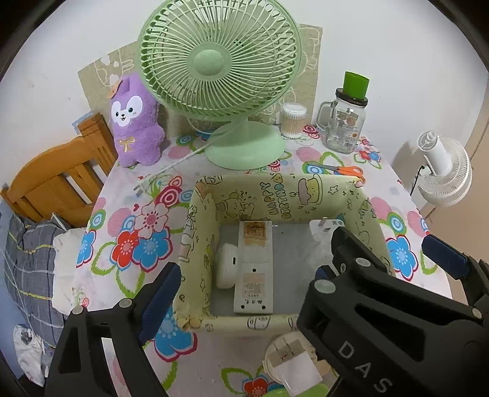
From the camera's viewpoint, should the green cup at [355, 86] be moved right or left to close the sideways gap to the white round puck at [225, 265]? Left.
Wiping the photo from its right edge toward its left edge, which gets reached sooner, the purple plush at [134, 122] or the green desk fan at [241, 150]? The green desk fan.
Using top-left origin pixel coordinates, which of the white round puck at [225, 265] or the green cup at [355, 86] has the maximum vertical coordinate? The white round puck.
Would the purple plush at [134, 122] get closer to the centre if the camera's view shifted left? Yes.
